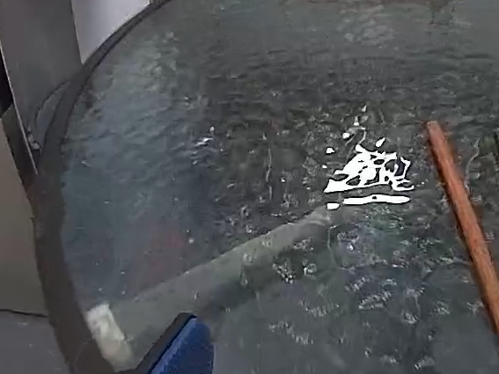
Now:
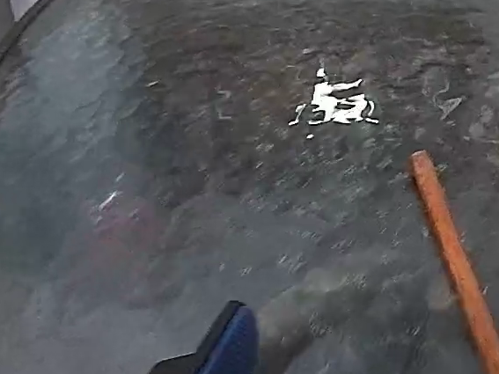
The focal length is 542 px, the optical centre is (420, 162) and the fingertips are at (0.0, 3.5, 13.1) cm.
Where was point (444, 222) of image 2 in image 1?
[452, 178]
